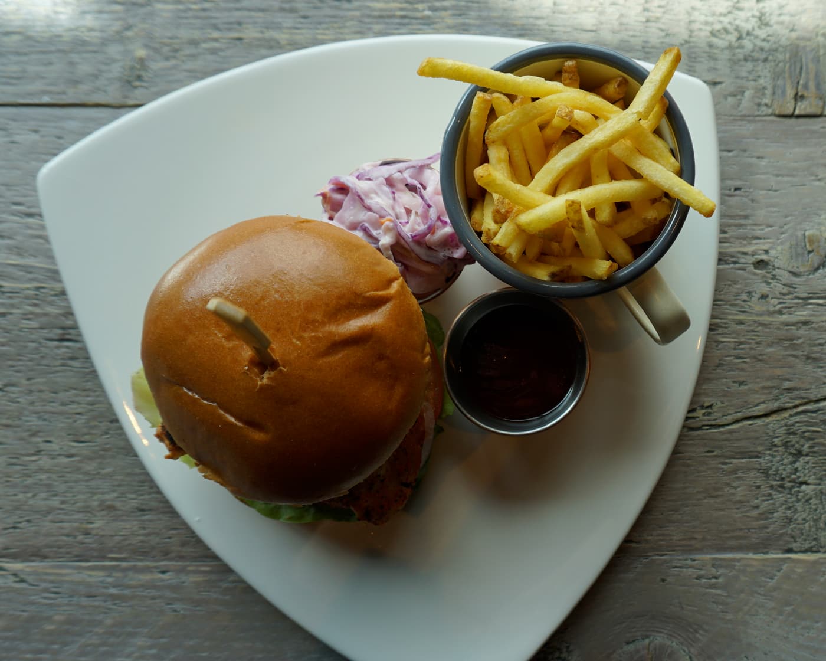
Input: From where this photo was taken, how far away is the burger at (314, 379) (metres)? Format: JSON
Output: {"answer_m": 0.324}
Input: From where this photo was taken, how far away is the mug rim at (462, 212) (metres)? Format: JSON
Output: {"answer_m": 0.344}
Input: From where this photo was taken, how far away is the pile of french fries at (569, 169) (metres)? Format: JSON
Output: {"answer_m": 0.325}
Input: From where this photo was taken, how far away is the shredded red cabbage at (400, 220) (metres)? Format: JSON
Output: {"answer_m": 0.375}
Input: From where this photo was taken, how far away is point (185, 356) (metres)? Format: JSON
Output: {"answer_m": 0.332}
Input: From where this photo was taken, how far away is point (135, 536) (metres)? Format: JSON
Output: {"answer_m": 0.437}
